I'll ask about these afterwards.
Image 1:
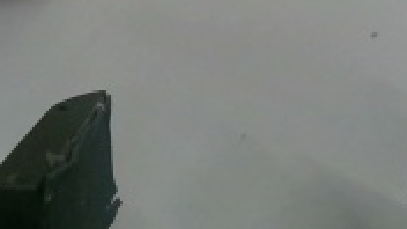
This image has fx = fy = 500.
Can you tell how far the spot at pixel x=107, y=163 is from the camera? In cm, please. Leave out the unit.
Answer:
9.4
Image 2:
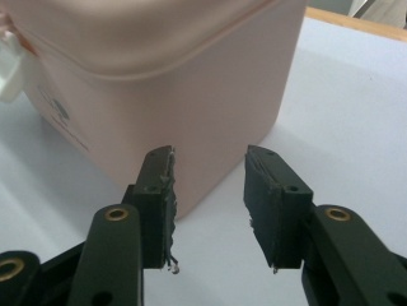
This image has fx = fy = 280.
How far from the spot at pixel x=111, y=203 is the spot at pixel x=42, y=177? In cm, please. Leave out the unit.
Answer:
7.0
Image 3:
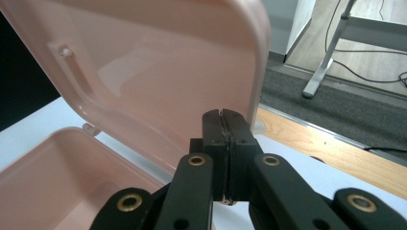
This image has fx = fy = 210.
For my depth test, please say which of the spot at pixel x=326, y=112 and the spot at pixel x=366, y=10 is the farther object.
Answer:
spot at pixel x=366, y=10
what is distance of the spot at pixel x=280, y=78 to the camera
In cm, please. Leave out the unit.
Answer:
148.5
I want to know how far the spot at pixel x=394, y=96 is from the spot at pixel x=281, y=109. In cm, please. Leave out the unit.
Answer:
71.8
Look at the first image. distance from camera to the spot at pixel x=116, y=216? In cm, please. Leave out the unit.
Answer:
12.6
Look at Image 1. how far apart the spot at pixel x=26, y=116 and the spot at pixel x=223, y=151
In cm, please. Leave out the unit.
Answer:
5.5
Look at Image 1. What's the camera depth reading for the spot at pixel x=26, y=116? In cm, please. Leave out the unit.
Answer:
14.1
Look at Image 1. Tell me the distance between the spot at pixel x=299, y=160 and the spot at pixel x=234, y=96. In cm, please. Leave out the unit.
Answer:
2.5
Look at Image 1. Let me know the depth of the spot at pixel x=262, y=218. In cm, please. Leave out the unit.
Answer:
12.3
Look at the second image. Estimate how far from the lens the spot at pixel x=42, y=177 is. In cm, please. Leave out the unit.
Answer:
22.7
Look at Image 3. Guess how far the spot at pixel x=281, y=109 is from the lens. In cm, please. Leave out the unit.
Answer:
127.3
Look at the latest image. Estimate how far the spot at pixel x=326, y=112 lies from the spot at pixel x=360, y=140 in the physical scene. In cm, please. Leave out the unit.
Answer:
22.6
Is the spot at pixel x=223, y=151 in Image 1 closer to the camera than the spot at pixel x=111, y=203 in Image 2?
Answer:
yes
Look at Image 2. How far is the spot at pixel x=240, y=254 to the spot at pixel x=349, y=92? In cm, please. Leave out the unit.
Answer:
20.4
